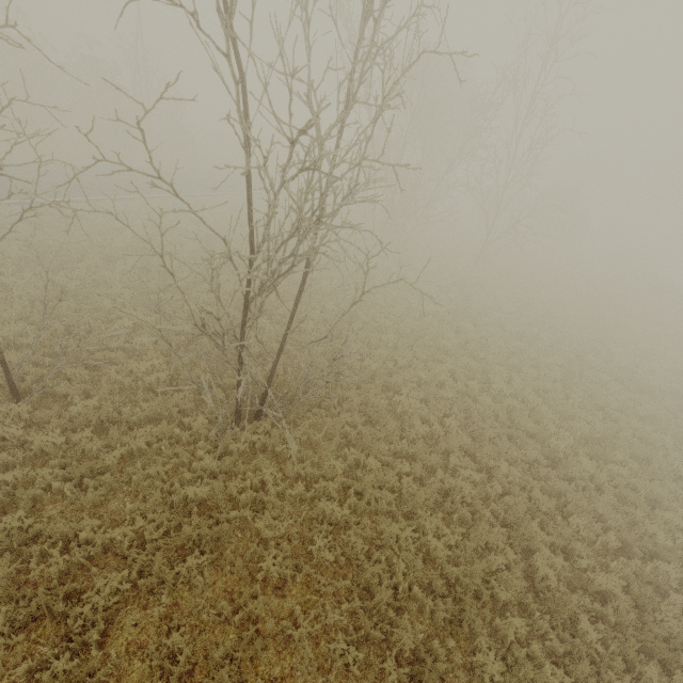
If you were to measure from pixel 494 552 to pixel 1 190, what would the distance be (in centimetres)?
2520

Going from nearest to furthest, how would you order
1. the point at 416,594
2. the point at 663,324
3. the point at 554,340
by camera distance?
the point at 416,594 → the point at 554,340 → the point at 663,324

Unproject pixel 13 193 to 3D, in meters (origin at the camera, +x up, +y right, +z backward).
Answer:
(2.64, -5.85, -6.09)

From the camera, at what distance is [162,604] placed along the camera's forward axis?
222 inches

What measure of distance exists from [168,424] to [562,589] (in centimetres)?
922

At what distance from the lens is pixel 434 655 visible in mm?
5824

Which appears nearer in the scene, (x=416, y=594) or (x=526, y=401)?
(x=416, y=594)

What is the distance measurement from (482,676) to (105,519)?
7181mm

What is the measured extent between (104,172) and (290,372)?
22557 millimetres

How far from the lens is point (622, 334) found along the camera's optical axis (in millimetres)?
20047

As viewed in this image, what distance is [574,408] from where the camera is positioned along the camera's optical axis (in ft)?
41.5

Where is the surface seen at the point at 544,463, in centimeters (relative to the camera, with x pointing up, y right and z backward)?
(-360, 599, -1005)

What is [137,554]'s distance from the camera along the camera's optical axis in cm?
607

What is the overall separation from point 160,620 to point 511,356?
49.4ft

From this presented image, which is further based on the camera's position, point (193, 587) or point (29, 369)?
point (29, 369)

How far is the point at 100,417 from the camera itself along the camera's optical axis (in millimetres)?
7664

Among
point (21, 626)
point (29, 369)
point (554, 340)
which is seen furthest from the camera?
point (554, 340)

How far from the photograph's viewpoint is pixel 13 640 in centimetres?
462

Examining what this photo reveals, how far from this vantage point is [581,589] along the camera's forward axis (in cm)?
745

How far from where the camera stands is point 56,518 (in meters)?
6.29

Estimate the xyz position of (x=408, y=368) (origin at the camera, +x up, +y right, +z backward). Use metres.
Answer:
(-1.02, 2.51, -12.83)

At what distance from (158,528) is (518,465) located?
30.1 feet

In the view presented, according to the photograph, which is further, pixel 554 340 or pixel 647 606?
pixel 554 340
